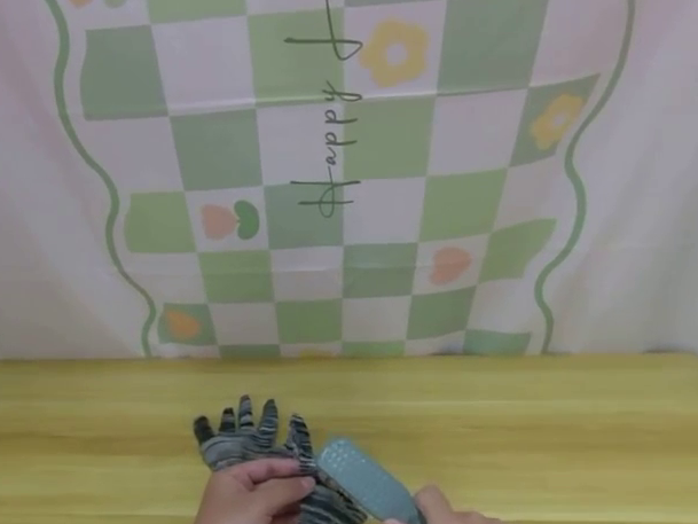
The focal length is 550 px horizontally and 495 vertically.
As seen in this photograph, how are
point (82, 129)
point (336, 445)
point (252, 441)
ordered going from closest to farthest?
point (336, 445)
point (82, 129)
point (252, 441)

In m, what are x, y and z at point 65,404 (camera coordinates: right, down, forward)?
(-0.359, 0.201, 0.642)

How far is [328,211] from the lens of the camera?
60.4 cm

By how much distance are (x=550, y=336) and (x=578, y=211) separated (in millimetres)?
199

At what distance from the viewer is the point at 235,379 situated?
2.298 ft

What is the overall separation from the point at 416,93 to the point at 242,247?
0.833 feet

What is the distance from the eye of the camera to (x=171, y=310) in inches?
27.16

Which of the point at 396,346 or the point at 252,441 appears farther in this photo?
the point at 396,346

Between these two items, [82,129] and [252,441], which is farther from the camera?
[252,441]

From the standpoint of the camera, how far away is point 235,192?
583 millimetres

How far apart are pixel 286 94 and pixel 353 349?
0.392m

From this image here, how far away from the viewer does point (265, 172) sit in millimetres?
575

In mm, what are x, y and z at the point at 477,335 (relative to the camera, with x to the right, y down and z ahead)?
(170, 111, 764)

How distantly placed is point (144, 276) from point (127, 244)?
0.176ft

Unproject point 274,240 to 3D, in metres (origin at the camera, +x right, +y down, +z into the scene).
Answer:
(-0.086, -0.027, 0.622)

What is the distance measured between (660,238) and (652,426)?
0.235m

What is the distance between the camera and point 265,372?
716 mm

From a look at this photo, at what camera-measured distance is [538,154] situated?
0.602 m

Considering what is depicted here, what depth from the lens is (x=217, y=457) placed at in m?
0.565

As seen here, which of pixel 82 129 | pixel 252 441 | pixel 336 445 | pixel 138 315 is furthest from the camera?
pixel 138 315

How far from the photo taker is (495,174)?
0.602m

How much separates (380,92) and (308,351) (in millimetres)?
389
